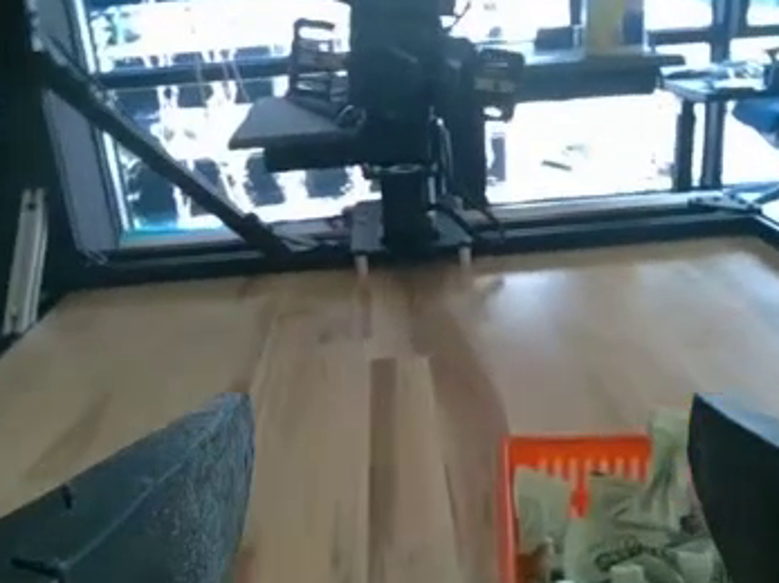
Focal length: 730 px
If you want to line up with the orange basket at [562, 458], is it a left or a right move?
right
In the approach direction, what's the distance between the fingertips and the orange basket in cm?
roughly 20.1 centimeters
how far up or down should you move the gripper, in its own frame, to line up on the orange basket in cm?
down by 13.7 centimeters
